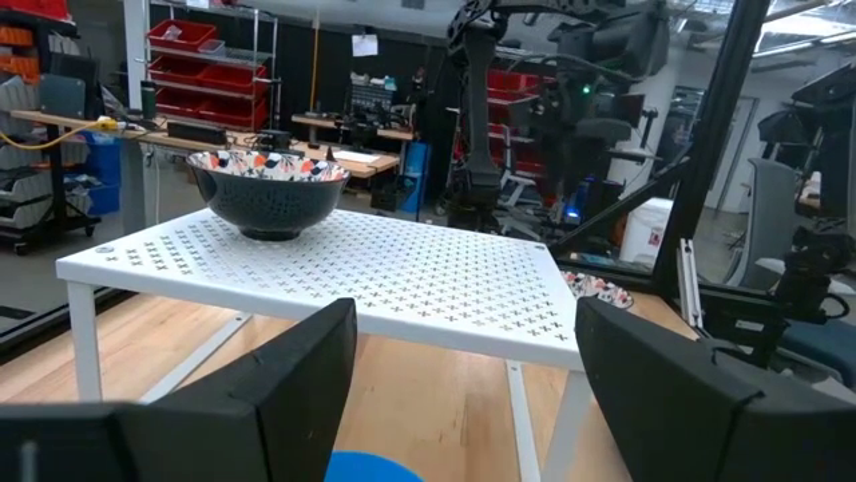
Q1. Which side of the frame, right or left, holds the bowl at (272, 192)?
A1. left

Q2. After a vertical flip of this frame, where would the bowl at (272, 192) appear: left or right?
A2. left

